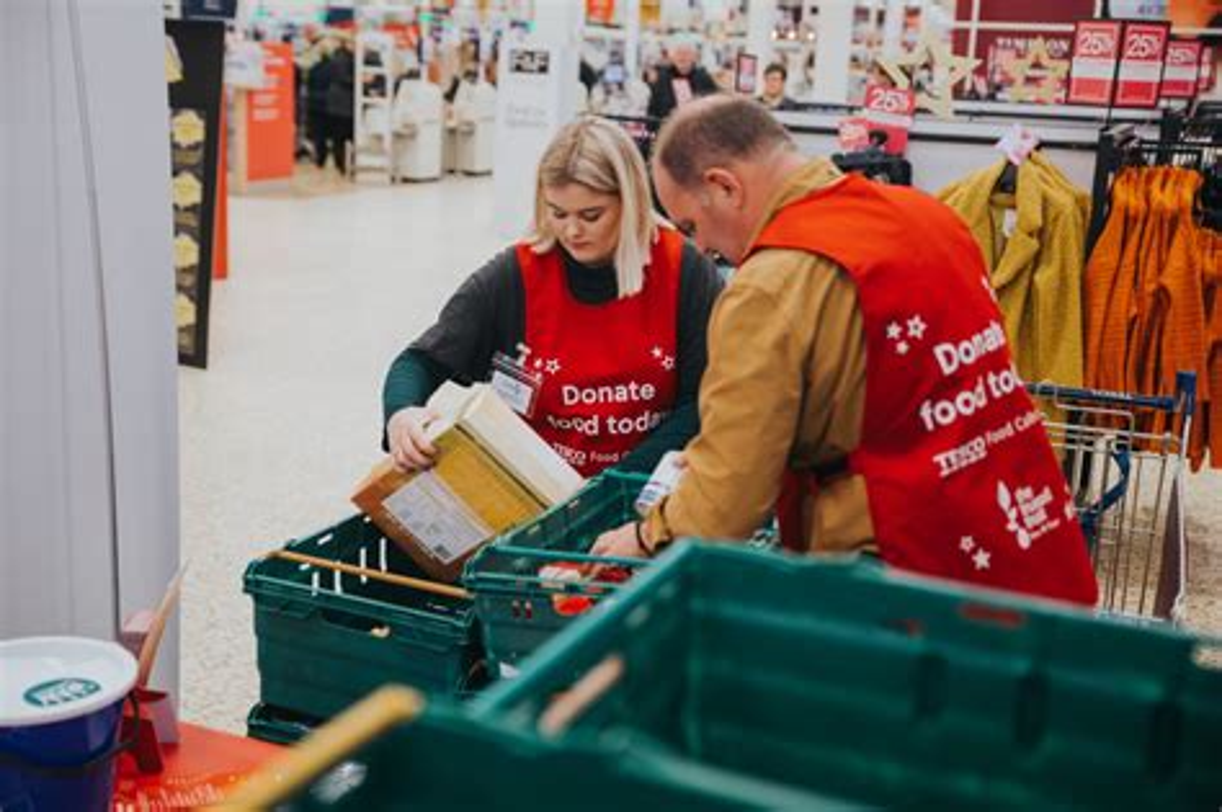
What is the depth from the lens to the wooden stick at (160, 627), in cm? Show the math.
Edges: (178, 568), (135, 688)
Real size across the view ≈ 20.9 cm
Size in the image = √((178 - 135)² + (688 - 568)²) = 127 px
Focal length ≈ 1320 px
Distance = focal length · real size / size in the image = 1320 · 20.9 / 127 = 217.2 cm
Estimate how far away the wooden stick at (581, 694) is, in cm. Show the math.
Edges: (539, 730), (623, 660)
Real size across the view ≈ 7.1 cm
Size in the image = √((623 - 539)² + (730 - 660)²) = 109 px
Distance = focal length · real size / size in the image = 1320 · 7.1 / 109 = 86.0 cm
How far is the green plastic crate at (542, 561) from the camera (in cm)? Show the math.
Edges: (474, 612), (646, 476)
Real size across the view ≈ 32.3 cm
Size in the image = √((646 - 474)² + (612 - 476)²) = 219 px
Distance = focal length · real size / size in the image = 1320 · 32.3 / 219 = 194.7 cm
